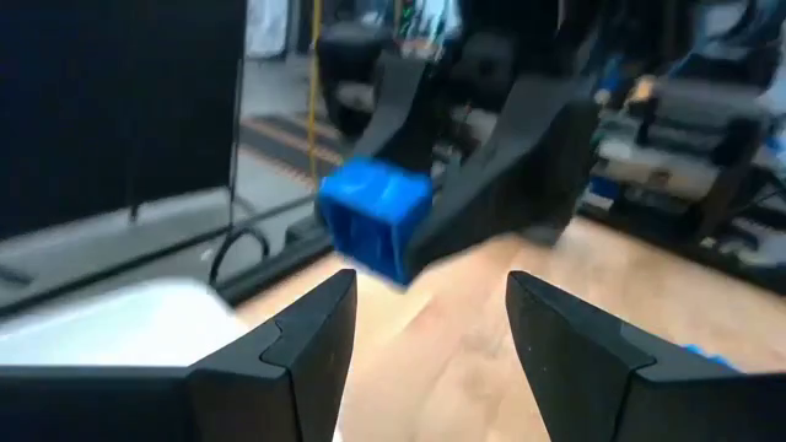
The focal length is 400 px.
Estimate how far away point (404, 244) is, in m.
0.122
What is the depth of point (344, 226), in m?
0.130
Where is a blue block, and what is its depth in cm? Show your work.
Location: (375, 197)
Edges: (318, 204), (414, 229)
Span in pixels = sqrt((414 - 318)**2 + (229 - 204)**2) = 99 px
Real span ~ 3.2 cm
Distance = focal length * real span / span in pixels = 400 * 3.2 / 99 = 12.9 cm
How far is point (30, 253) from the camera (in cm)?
152.1
